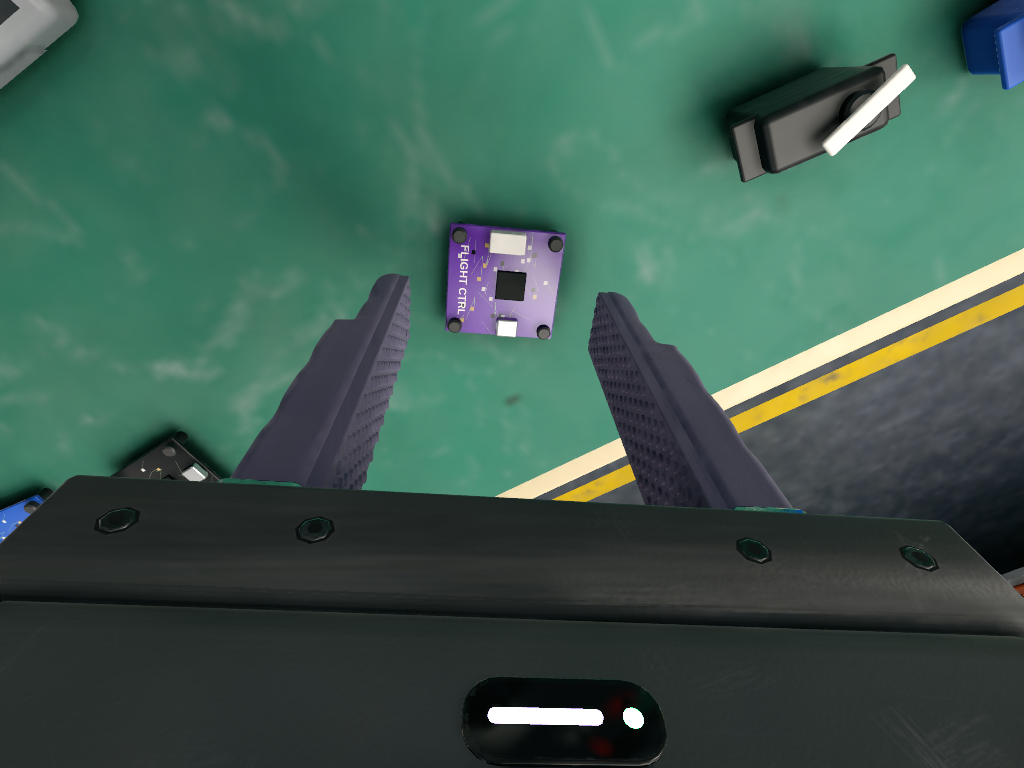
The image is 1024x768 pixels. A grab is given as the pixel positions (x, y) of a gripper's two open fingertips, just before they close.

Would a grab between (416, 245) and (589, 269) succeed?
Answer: Yes

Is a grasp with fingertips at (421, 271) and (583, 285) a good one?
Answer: Yes

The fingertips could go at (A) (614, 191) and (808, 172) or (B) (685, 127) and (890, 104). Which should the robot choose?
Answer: B

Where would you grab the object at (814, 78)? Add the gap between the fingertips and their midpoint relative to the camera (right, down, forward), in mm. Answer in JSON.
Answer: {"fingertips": [[781, 54], [802, 173]], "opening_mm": 43, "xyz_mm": [101, -96, 199]}

